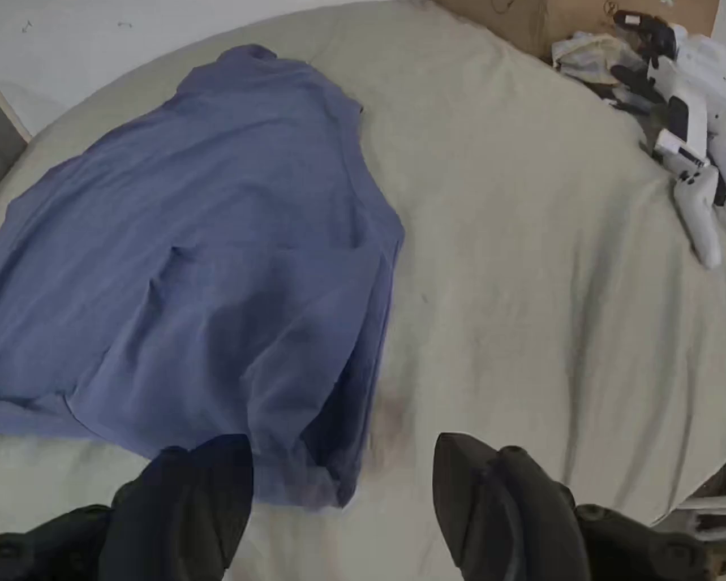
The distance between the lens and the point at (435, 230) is 8.7 inches.
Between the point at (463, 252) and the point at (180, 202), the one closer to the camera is the point at (463, 252).
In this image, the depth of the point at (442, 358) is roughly 6.9 inches.
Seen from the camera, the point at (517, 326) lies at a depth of 7.1 inches.
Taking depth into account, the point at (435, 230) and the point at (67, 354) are 12.2 inches apart.
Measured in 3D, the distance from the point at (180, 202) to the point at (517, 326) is 11.6 inches.
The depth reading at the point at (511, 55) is 16.0 inches.
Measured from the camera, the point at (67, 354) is 7.3 inches away.
